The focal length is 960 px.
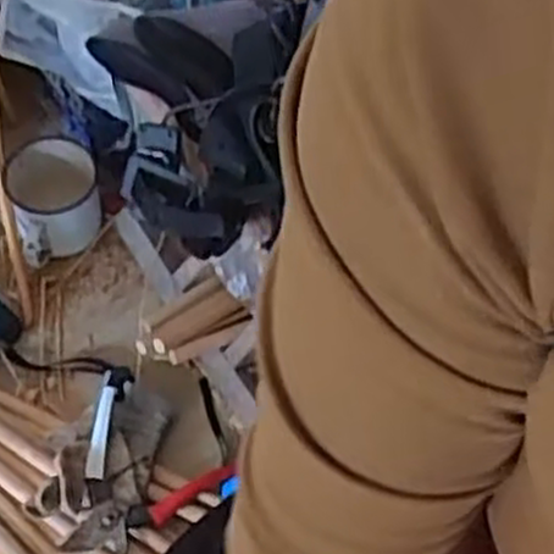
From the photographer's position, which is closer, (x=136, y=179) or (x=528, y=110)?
(x=528, y=110)

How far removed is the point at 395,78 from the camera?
8.05 inches

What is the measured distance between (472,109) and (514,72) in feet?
0.041

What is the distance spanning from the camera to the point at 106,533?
0.812m

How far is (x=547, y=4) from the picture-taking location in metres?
0.175

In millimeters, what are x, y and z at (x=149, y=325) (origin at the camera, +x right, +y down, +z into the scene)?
(-121, 46, 902)

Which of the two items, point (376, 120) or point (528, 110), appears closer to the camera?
point (528, 110)

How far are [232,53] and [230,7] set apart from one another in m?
0.078

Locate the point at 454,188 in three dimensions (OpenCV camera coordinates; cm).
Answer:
(3.7, -1.9, 20.5)

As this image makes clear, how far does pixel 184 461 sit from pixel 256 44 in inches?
15.21

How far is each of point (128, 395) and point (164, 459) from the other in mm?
68

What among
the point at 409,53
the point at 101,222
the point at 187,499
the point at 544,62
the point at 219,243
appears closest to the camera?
the point at 544,62

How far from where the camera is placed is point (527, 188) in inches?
7.61

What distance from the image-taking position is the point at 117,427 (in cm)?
87.3

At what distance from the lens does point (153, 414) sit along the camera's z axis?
886 millimetres

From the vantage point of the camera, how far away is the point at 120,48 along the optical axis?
72.4 centimetres

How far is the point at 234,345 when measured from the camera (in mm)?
902

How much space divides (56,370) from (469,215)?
763 mm

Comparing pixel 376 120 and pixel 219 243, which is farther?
pixel 219 243

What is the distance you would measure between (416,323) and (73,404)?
2.400 ft

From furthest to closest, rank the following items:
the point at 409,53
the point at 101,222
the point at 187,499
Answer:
the point at 101,222
the point at 187,499
the point at 409,53

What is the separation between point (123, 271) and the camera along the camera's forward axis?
0.981 meters

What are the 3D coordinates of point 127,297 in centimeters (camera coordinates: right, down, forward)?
(-15.2, 2.1, 96.8)
